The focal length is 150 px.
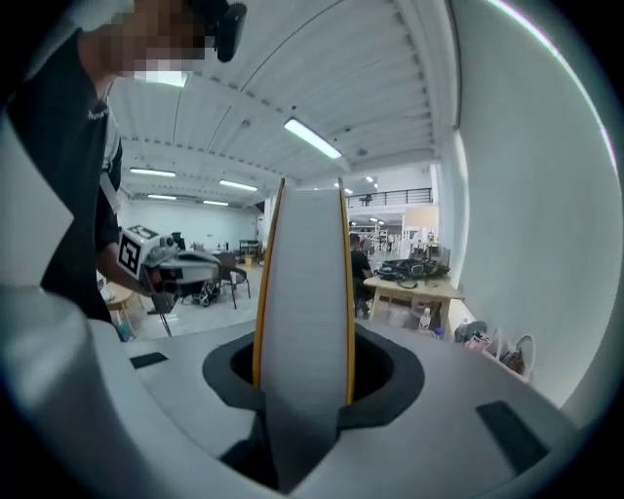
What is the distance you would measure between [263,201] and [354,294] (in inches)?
186.25

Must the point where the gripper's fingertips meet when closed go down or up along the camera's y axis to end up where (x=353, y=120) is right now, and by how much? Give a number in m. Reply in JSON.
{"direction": "up", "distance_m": 1.854}

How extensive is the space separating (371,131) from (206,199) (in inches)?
236.62

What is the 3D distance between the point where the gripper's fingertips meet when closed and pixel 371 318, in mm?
1384

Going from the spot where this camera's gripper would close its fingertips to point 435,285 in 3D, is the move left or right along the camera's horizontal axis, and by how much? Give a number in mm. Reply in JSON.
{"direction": "right", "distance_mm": 1070}

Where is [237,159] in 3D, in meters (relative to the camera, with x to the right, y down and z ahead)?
(-1.733, -1.967, 3.010)

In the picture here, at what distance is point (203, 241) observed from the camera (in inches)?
197.78

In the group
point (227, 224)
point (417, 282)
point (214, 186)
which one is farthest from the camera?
point (227, 224)

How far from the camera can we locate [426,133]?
5.484ft

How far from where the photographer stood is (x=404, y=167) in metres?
2.51

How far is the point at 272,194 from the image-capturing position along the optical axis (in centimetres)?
496.7

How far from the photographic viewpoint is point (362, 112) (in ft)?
5.20

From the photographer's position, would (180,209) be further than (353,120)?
Yes

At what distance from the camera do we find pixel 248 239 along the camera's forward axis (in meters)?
5.65

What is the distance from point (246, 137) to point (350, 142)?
1.90m

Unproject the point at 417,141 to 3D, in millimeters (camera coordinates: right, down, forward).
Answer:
(1861, -1767, 1954)

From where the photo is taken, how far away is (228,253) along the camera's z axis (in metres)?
2.62

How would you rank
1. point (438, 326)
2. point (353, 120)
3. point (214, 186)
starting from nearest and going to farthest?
point (438, 326) < point (353, 120) < point (214, 186)

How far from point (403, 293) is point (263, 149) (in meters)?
3.31

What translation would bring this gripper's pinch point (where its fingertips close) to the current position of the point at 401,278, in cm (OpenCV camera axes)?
(81.0, 26.3, 108.0)

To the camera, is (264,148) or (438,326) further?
(264,148)

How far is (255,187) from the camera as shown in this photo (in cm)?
441.7

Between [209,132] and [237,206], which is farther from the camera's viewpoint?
[237,206]

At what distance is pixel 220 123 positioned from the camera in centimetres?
173.0

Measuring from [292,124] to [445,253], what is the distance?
2.86 m

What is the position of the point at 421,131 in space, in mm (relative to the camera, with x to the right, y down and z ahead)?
(1737, -1760, 1669)

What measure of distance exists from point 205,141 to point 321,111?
2210mm
